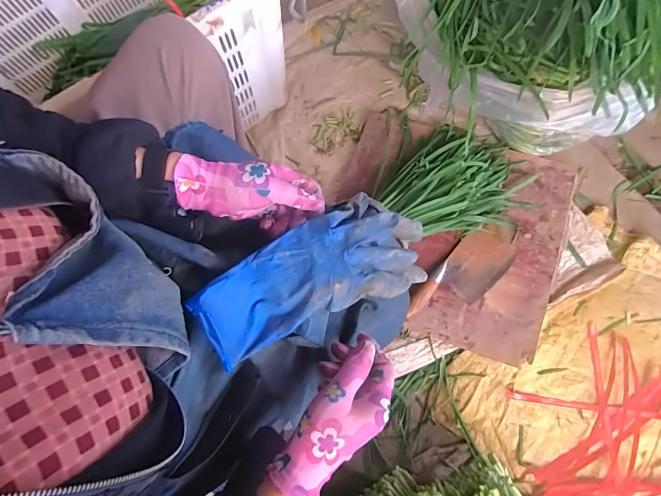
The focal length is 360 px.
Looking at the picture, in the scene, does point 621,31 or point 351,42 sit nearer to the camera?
point 621,31

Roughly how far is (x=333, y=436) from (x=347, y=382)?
0.04 meters

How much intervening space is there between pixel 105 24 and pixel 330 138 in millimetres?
612

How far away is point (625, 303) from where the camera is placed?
761 mm

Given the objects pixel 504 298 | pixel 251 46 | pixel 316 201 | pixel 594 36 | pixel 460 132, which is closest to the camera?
pixel 316 201

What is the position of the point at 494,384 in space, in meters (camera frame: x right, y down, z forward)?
(0.329, 0.274, 0.717)

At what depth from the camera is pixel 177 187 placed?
0.34 meters

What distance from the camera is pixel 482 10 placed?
1.985ft

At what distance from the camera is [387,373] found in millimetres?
322

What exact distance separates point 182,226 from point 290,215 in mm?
116

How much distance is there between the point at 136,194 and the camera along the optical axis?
0.33 m

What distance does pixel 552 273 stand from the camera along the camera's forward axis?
0.73 meters

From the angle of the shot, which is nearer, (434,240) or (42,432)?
(42,432)

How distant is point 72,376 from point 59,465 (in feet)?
0.17

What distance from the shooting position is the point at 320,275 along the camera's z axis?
34.6cm

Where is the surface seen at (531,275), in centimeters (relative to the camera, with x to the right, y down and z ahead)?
(41.3, 5.6, 73.4)

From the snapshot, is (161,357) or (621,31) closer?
(161,357)

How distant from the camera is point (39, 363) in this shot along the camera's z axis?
209mm

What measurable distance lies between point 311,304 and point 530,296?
578 millimetres

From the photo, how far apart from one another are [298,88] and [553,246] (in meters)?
0.69

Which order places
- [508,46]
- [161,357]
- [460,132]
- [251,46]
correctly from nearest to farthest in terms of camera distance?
[161,357], [508,46], [251,46], [460,132]

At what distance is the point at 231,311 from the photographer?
331 millimetres

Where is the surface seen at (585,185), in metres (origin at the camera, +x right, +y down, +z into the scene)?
(0.591, -0.144, 0.828)
